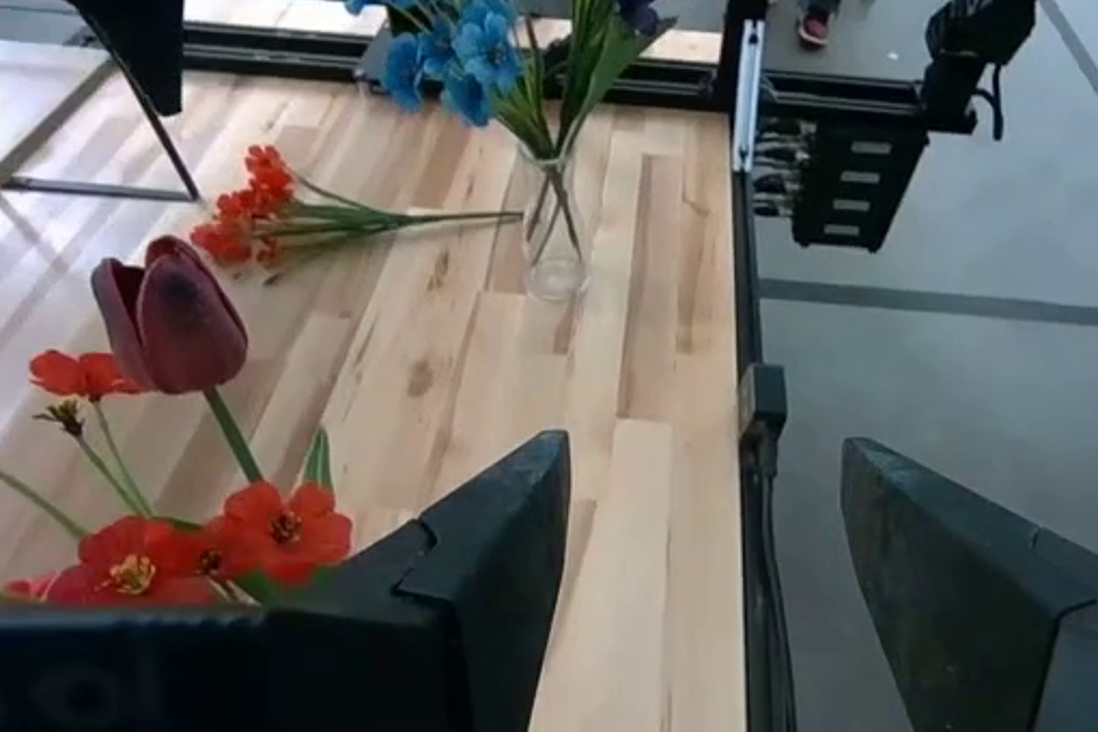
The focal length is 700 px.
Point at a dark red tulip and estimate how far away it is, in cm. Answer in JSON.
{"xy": [177, 332], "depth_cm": 20.4}
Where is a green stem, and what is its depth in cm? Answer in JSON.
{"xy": [41, 504], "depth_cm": 46.4}
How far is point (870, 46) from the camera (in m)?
2.663
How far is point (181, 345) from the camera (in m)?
0.207
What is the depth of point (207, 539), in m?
0.200
